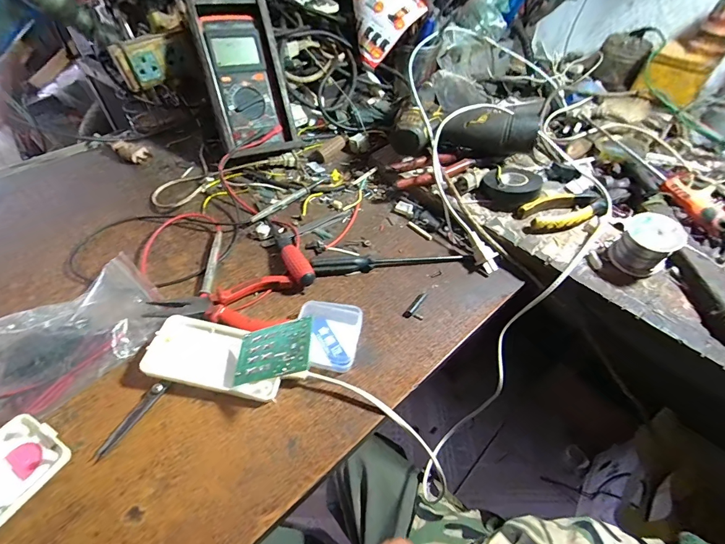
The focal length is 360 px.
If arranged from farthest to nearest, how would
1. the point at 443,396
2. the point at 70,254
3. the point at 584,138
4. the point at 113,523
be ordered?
the point at 443,396 → the point at 584,138 → the point at 70,254 → the point at 113,523

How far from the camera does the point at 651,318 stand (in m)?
0.38

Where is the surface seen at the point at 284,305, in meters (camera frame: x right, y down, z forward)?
(-0.087, 0.037, 0.398)

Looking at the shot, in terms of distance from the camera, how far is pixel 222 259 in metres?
0.44

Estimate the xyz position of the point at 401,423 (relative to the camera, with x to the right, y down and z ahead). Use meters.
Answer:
(0.037, 0.141, 0.333)

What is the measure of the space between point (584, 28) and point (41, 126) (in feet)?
6.78

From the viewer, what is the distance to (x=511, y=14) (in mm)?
752

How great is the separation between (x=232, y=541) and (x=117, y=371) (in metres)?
0.19

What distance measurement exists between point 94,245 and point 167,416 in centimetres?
25.3

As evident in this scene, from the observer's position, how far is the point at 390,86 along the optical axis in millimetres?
716

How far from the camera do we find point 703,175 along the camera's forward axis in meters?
0.54

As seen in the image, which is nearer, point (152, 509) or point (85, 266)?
point (152, 509)

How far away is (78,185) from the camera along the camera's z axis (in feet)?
1.67

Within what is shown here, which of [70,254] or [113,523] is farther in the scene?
[70,254]

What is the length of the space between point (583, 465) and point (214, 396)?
1.11 m

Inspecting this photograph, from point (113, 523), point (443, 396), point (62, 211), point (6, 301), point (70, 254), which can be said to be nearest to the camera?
point (113, 523)

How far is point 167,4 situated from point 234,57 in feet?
0.55

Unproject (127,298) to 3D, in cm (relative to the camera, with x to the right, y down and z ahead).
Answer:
(-25.1, 2.9, 38.2)

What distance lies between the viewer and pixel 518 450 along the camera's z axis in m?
1.05

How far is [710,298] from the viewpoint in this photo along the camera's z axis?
37.1 centimetres

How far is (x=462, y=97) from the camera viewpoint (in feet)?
1.99

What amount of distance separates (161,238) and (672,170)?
0.75 m

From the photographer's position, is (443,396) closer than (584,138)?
No
